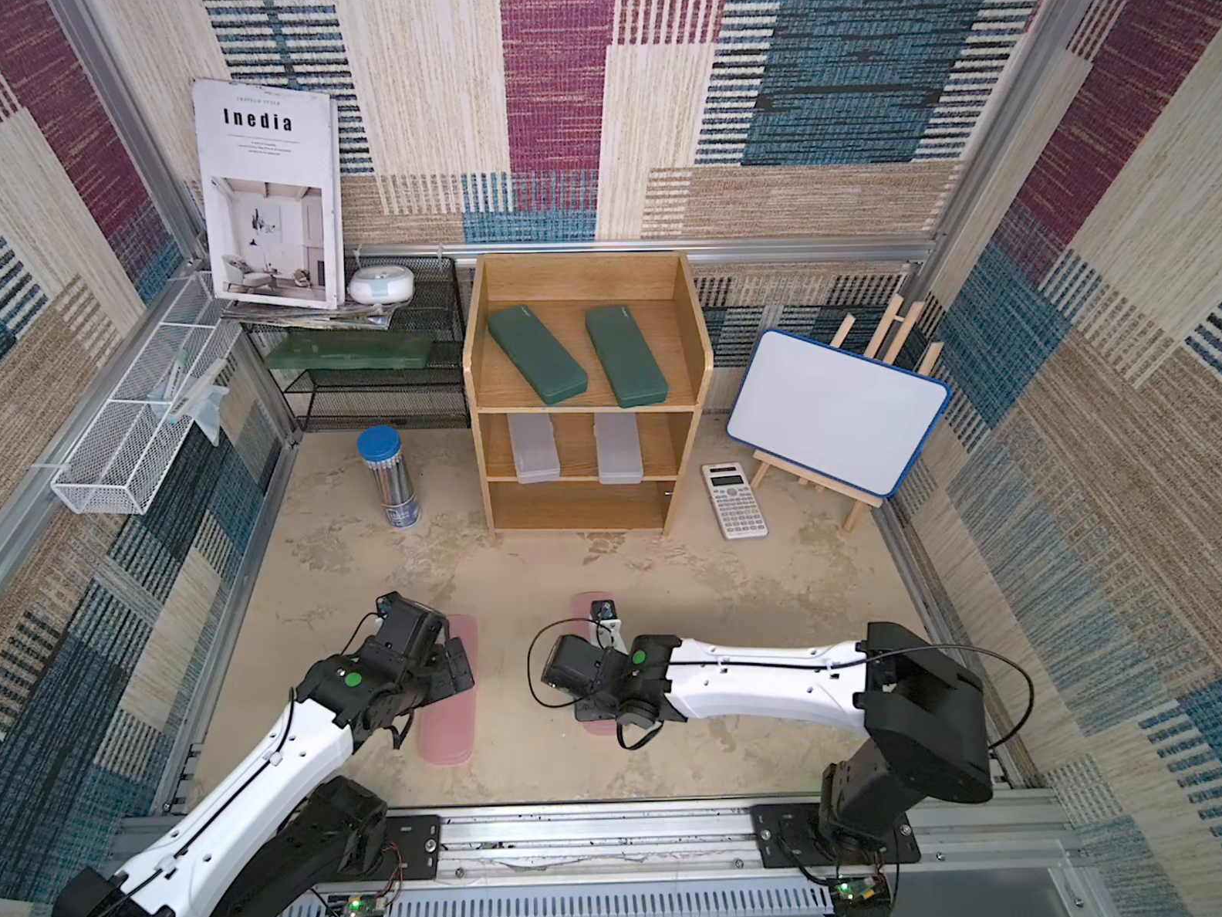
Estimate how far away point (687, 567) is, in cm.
101.3
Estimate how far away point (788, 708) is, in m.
0.500
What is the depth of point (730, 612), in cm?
95.9
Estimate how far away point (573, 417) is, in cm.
98.4
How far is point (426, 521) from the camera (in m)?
1.076
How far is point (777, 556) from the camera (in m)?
1.030
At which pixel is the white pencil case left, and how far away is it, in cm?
(535, 449), 93.3 cm
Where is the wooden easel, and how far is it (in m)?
(765, 461), 1.065 m
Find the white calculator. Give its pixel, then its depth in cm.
(734, 503), 107.6 cm
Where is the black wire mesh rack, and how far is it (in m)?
(322, 400), 1.208 m
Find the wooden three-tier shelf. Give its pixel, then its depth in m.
(595, 370), 0.858 m
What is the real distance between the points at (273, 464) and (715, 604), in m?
0.921
